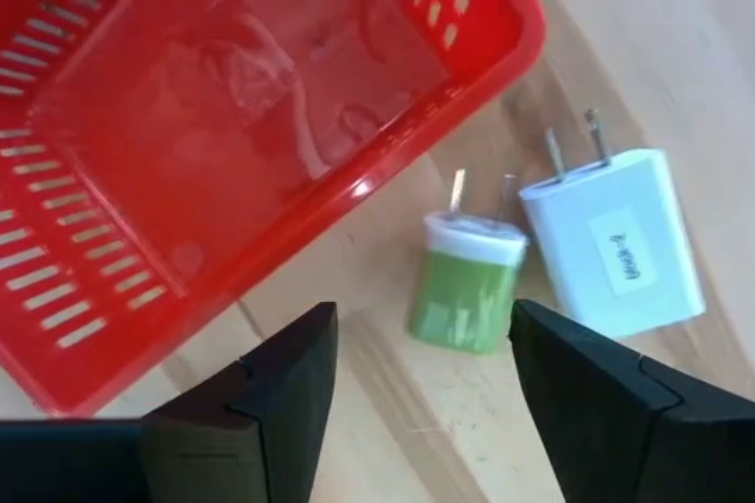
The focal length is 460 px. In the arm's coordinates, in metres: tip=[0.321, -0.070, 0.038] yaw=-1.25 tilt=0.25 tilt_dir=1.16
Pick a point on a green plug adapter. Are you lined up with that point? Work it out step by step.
Green plug adapter: pixel (470, 288)
Going straight down, the gripper lands at: (444, 295)
Error right in the picture ≈ 0.007 m
Error up in the picture ≈ 0.003 m
Picture right, in the arm's axes = (cos(yaw), sin(yaw)) = (cos(-1.25), sin(-1.25)) = (0.315, -0.949)
Picture up, in the arm's axes = (-sin(yaw), cos(yaw)) = (0.949, 0.315)
Move = error right * picture right + error up * picture up = 0.007 * (0.315, -0.949) + 0.003 * (0.949, 0.315) = (0.005, -0.006) m
New position = tip + move = (0.321, -0.070) + (0.005, -0.006) = (0.326, -0.076) m
Length of the move = sqrt(0.005^2 + (-0.006)^2) = 0.008 m
Lined up (within 0.02 m)? 0.008 < 0.02, so yes
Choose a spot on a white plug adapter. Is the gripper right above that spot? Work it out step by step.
White plug adapter: pixel (615, 242)
Going straight down, the gripper lands at: (444, 295)
Error right in the picture ≈ 0.047 m
Error up in the picture ≈ 0.017 m
Picture right, in the arm's axes = (cos(yaw), sin(yaw)) = (cos(-1.25), sin(-1.25)) = (0.315, -0.949)
Picture up, in the arm's axes = (-sin(yaw), cos(yaw)) = (0.949, 0.315)
Move = error right * picture right + error up * picture up = 0.047 * (0.315, -0.949) + 0.017 * (0.949, 0.315) = (0.031, -0.039) m
New position = tip + move = (0.321, -0.070) + (0.031, -0.039) = (0.352, -0.109) m
Length of the move = sqrt(0.031^2 + (-0.039)^2) = 0.050 m
Lined up (within 0.02 m)? 0.050 >= 0.02, so no
